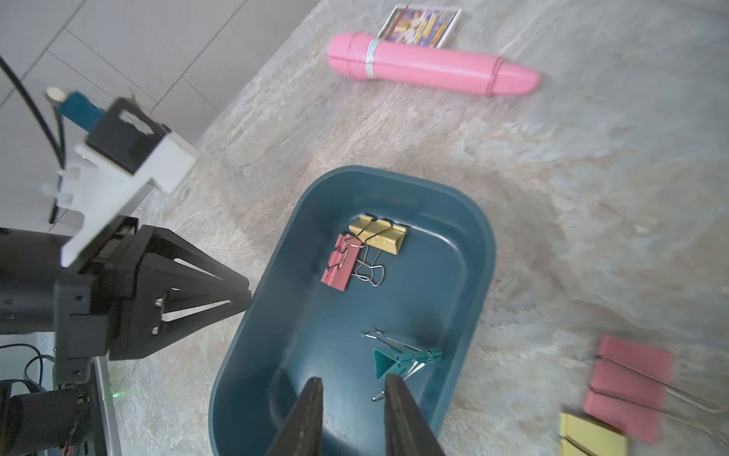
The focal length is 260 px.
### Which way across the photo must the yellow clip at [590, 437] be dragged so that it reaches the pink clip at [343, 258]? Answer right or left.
left

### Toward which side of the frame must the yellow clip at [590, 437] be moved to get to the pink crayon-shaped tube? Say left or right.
left

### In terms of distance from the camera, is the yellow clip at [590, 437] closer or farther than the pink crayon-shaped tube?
closer

